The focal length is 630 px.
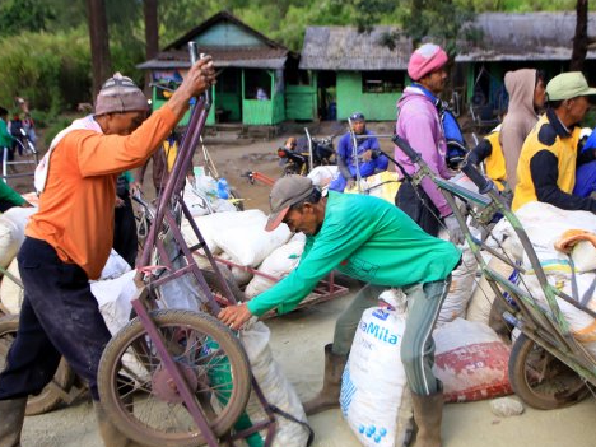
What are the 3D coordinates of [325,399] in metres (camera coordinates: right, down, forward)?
(0.15, 0.96, 3.43)

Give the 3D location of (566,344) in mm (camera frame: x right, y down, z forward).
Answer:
(1166, 527, 2656)

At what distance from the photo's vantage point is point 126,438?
3000mm

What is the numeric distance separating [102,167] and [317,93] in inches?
839

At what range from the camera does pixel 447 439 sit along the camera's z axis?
10.0ft

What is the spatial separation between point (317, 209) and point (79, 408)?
1.94 meters

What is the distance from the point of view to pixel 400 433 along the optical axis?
290cm

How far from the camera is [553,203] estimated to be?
3.27 meters

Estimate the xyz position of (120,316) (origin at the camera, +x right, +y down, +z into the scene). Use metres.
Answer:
(-0.91, 0.48, 3.32)

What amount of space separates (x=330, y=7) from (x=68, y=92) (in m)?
12.7

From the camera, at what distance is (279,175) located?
1381 cm

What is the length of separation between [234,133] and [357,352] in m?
18.4

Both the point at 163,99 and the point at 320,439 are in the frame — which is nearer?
the point at 320,439

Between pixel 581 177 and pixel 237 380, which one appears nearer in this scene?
pixel 237 380

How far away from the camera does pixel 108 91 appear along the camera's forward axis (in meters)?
2.81

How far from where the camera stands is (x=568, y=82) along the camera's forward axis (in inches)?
133

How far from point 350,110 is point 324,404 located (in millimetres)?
19907

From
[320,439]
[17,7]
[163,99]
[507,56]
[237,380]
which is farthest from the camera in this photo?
[17,7]

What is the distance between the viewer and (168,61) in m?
20.8

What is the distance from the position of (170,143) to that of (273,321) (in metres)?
1.96

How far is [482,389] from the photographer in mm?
3385

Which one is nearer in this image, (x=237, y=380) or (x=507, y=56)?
(x=237, y=380)

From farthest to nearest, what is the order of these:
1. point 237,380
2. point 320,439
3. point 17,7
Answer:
point 17,7 > point 320,439 > point 237,380
